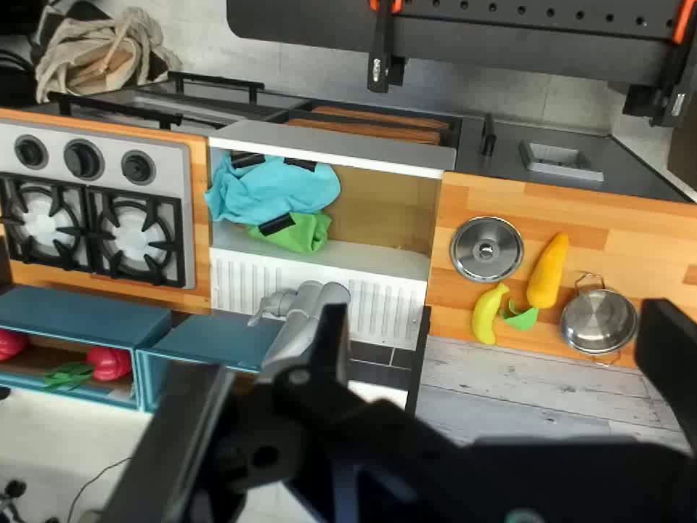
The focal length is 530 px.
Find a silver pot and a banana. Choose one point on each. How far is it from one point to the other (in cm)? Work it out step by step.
Silver pot: at (598, 319), depth ≈ 71.1 cm
Banana: at (486, 312), depth ≈ 74.4 cm
Offset across the image ≈ 14.5 cm
Depth offset = 74.4 − 71.1 = 3.3 cm
Total distance = √(offset across the image² + depth offset²) = √(14.5² + 3.3²) = 14.9 cm
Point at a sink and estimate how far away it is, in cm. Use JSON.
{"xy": [387, 207], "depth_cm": 83.3}
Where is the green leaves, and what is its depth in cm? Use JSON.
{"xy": [521, 318], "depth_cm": 72.1}
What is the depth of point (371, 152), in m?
0.769
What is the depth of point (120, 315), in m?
0.830
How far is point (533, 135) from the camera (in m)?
1.059
